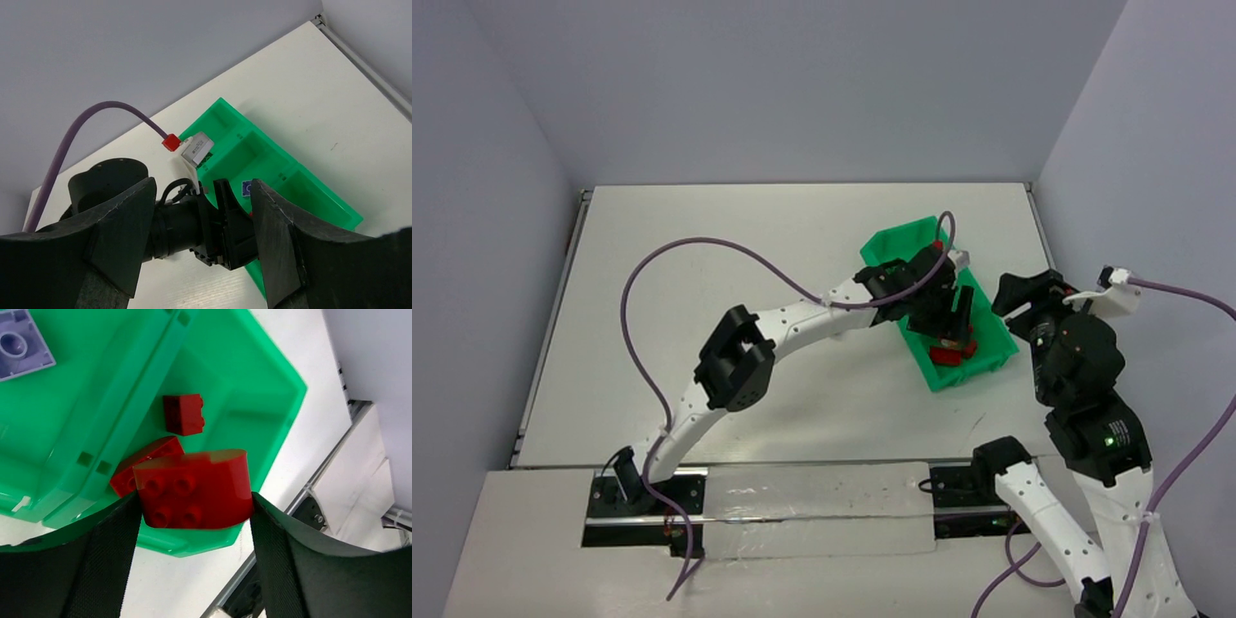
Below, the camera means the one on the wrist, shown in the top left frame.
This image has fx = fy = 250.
**Question:** Between pixel <332, 203> and the tray at <309, 193>, what's the distance?
A) 8.9 cm
B) 4.6 cm
**Answer:** B)

**Question:** What is the distance between pixel <397, 135> and pixel <341, 161>, measured point to point?
A) 9.5 cm
B) 17.0 cm
**Answer:** A)

**Question:** Depth ordering question: pixel <174, 129> in front of the tray at <309, 193> relative to the camera?
A) No
B) Yes
**Answer:** A)

**Question:** Looking at this photo, is pixel <221, 11> or pixel <206, 260> farther from where the picture was taken?
A) pixel <206, 260>
B) pixel <221, 11>
**Answer:** B)

